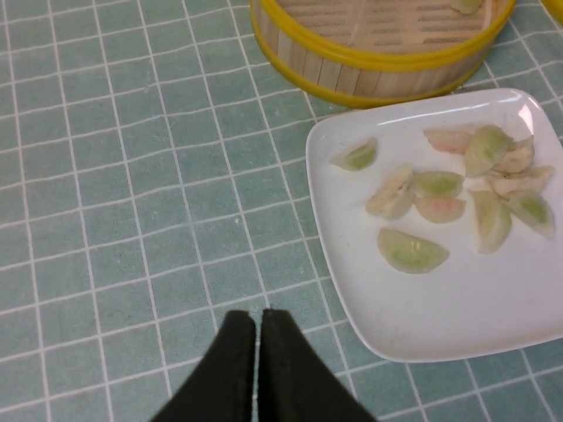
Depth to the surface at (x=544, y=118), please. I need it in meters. 0.512 meters
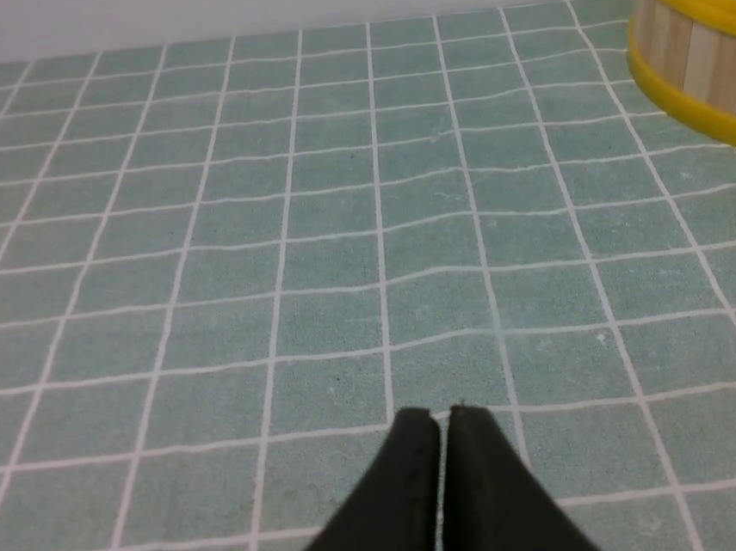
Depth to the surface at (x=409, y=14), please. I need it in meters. 0.562 meters
